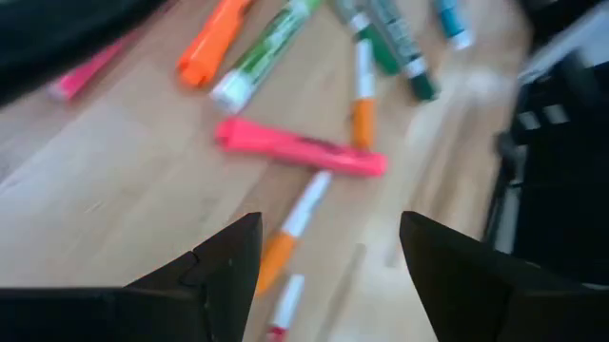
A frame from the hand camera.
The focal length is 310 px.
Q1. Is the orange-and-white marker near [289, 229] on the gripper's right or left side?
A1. That's left.

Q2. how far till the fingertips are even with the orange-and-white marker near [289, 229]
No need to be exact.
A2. 6 cm from the fingertips.

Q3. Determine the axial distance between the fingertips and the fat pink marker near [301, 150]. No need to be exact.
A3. About 8 cm, forward only.

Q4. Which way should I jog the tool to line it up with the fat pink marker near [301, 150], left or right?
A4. Looks like left.

